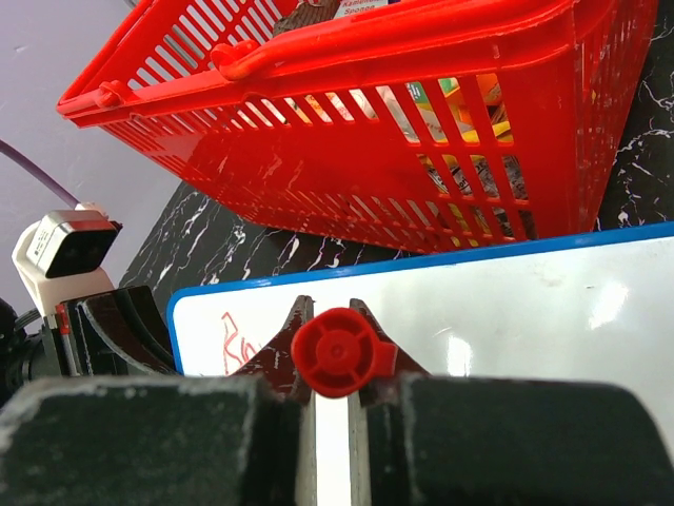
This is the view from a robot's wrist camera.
Query: I'd like the distance from the camera to the spot at [619, 217].
Result: 302 millimetres
Query: The spot at [70, 201] and the spot at [608, 115]: which of them is farther from the lens?
Result: the spot at [70, 201]
Query: Is the spot at [252, 92] or is the spot at [580, 57] the farther one from the camera?
Result: the spot at [252, 92]
Query: Less than 740 millimetres from the camera: is that where the spot at [640, 90] is? Yes or no?
Result: yes
Query: From this vantage point, how far off is the spot at [454, 197]?
Result: 241 millimetres
